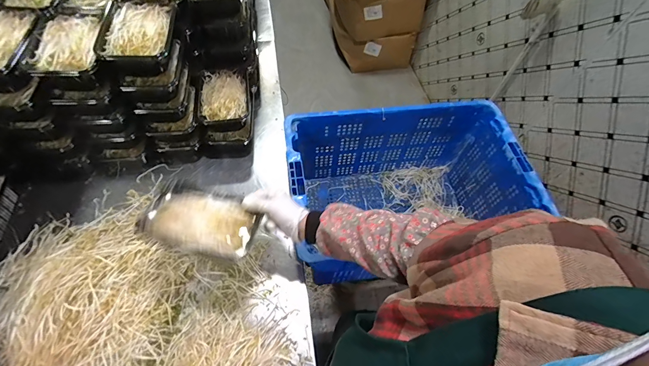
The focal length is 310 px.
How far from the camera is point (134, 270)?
65.1 cm

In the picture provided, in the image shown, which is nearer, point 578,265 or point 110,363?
point 578,265

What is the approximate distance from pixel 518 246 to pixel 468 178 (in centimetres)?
83.6

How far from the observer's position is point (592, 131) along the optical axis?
1.10 m

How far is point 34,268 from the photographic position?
2.085 feet

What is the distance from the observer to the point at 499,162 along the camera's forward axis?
0.85 metres

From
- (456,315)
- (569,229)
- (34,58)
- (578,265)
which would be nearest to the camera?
(578,265)

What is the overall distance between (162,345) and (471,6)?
73.45 inches

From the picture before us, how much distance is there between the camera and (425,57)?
2078mm

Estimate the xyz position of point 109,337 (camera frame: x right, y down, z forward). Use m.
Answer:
(-0.401, 0.289, 0.589)

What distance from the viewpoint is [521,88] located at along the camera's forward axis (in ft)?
4.53

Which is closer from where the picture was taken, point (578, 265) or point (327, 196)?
point (578, 265)

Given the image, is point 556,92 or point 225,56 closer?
point 225,56

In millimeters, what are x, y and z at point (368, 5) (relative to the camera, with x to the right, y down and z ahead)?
(255, -1016, 1807)

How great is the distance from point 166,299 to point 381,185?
0.72m

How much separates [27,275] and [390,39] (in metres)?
2.03

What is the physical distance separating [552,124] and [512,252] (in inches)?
51.44

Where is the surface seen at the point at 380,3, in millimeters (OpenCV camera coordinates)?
(319, -1017, 1792)

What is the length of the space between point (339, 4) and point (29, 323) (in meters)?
2.01

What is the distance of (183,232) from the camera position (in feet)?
1.66

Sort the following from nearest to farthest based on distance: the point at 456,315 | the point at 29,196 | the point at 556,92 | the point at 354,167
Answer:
1. the point at 456,315
2. the point at 29,196
3. the point at 354,167
4. the point at 556,92

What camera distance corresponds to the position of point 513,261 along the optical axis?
22.8cm

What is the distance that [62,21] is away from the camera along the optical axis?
60.5 cm
